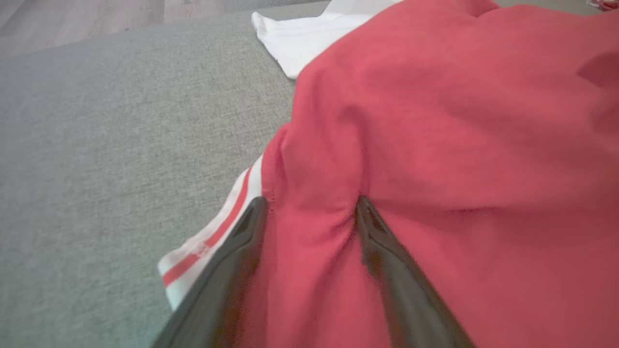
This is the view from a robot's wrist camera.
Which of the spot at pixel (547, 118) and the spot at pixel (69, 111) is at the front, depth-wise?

spot at pixel (547, 118)

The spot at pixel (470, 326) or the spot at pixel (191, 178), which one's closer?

spot at pixel (470, 326)

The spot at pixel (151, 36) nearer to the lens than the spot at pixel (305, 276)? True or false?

false

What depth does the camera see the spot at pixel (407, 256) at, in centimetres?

7.5

